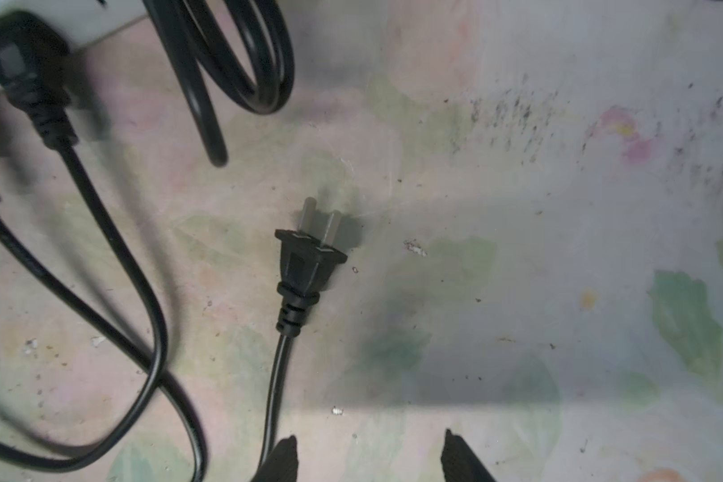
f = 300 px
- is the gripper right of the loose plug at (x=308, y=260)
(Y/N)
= Y
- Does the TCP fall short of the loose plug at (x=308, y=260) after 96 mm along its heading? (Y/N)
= N
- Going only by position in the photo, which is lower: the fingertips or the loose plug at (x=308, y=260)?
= the fingertips
